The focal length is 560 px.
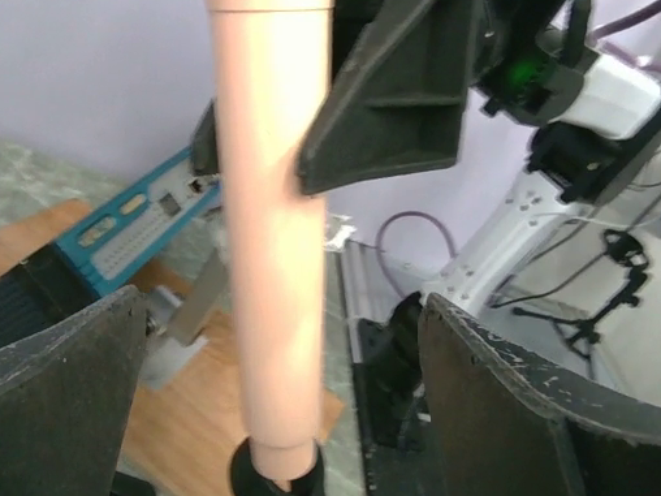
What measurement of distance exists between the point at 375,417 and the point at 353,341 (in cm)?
12.6

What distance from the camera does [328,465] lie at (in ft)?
2.018

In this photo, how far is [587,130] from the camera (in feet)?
1.724

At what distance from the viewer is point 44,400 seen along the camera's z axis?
0.290ft

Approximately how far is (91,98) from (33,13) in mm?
126

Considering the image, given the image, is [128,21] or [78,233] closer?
[78,233]

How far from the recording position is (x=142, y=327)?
14.3cm

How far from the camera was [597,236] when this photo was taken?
39.65 inches

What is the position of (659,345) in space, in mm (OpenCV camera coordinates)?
(552, 164, 970)

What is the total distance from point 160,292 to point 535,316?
0.726 metres

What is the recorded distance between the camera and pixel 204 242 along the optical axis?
0.789m

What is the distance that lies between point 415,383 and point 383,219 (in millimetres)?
330

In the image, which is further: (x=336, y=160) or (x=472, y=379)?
(x=336, y=160)

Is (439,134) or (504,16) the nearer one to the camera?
(439,134)

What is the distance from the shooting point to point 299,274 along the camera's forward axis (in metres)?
0.187

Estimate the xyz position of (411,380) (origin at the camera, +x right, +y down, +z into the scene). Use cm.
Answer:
(9.9, 16.3, 70.1)

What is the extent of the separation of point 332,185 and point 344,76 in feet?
0.107

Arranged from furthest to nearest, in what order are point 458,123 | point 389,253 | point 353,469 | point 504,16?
1. point 389,253
2. point 353,469
3. point 504,16
4. point 458,123

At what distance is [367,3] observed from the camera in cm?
21.2

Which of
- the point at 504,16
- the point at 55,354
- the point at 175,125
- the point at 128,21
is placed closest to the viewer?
the point at 55,354

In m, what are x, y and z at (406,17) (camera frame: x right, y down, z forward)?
(0.023, -0.071, 0.173)

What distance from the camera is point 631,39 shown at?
2.498ft

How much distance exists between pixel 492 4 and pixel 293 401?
0.673ft
